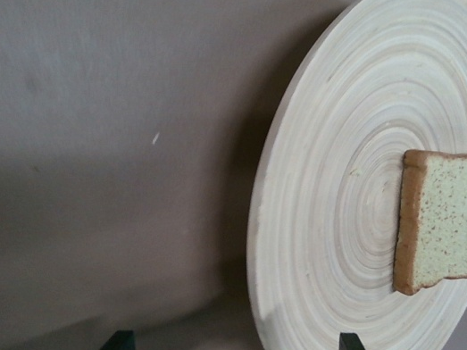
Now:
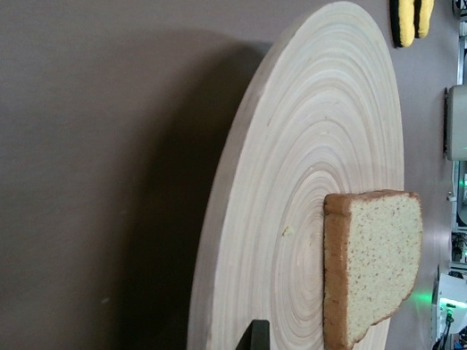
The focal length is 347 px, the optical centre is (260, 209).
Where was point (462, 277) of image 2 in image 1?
out of view
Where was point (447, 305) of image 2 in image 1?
out of view
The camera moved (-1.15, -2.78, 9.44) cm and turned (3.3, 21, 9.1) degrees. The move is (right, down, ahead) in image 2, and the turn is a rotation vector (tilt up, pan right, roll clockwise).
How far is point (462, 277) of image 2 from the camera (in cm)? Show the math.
Match in image 1: out of view, so can't triangulate
Depth by eye ≈ 112.3 cm
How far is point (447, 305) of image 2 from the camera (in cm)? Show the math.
Match in image 1: out of view, so can't triangulate
Depth by eye ≈ 107.3 cm
